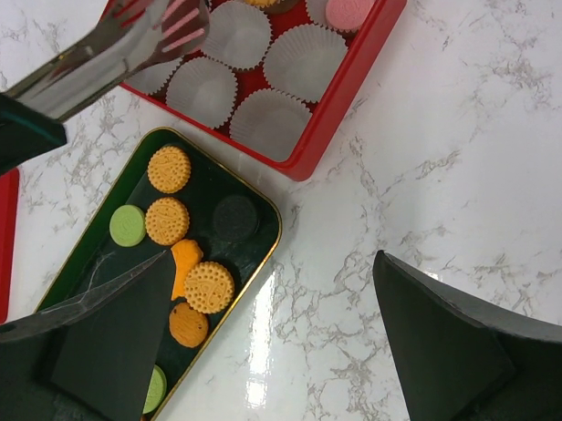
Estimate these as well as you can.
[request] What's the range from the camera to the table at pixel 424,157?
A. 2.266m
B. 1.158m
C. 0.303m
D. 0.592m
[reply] C
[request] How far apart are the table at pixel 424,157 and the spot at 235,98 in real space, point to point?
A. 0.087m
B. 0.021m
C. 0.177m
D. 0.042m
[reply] C
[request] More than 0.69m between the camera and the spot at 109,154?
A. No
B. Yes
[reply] A
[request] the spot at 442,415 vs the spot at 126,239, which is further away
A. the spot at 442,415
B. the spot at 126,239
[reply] B
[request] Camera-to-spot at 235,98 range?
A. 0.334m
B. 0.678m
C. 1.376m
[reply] A
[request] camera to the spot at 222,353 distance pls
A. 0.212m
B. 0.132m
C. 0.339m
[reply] C
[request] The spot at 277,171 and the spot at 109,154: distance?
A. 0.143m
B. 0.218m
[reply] B
